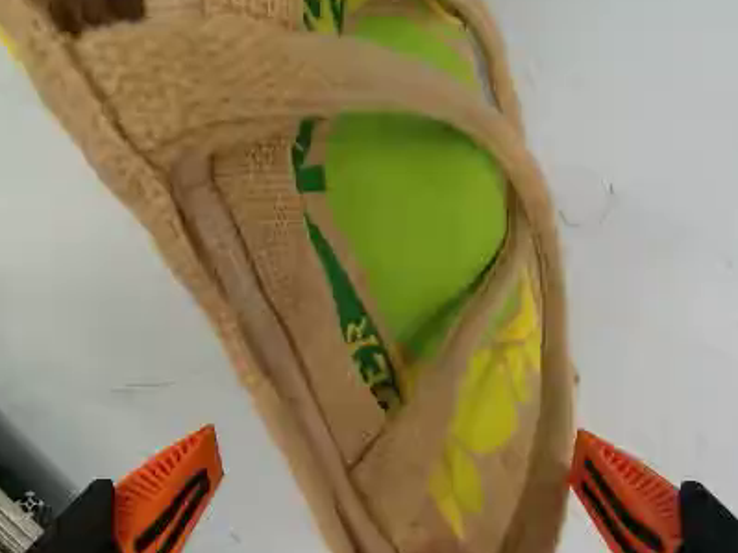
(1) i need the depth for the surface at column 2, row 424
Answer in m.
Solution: 0.440 metres
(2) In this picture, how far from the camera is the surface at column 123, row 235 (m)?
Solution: 0.387 metres
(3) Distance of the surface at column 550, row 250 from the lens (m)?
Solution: 0.287 metres
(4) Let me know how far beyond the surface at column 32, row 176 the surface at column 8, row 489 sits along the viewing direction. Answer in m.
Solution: 0.076 metres
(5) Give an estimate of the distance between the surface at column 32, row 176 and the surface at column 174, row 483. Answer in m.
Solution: 0.350 metres
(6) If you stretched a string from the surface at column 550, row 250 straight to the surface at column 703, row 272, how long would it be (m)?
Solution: 0.172 metres
